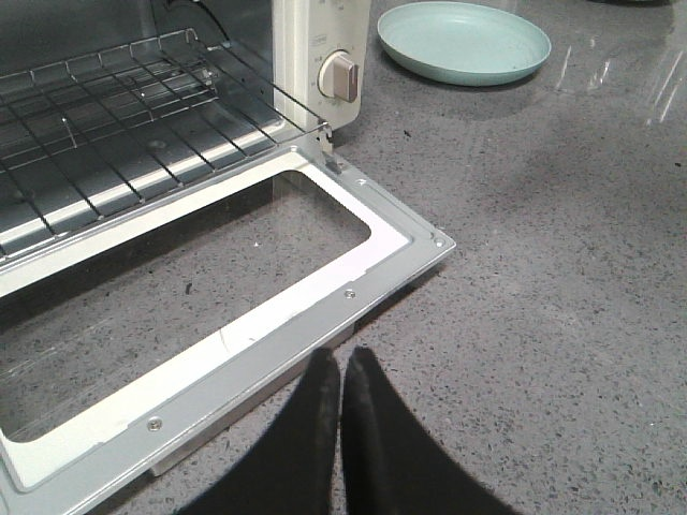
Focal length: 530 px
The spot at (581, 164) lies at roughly 46.9 centimetres from the camera.
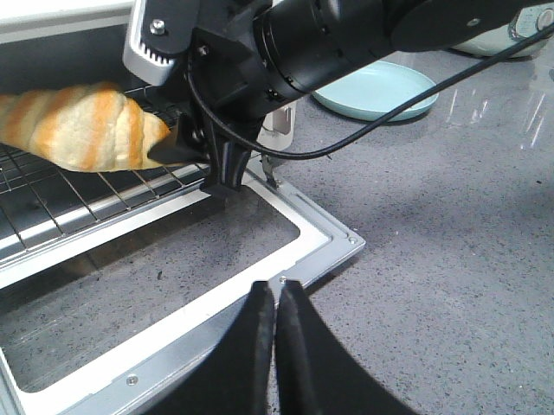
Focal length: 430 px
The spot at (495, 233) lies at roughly 42.1 centimetres from the camera.
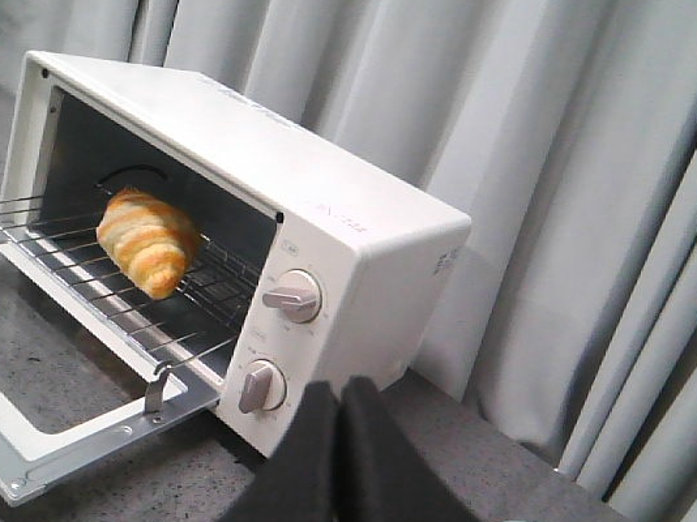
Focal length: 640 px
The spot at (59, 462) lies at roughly 38.9 centimetres from the camera.
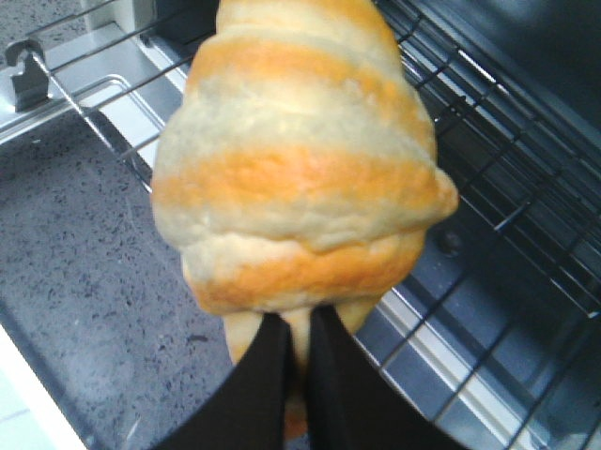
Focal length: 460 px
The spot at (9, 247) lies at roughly 21.9 centimetres from the camera.
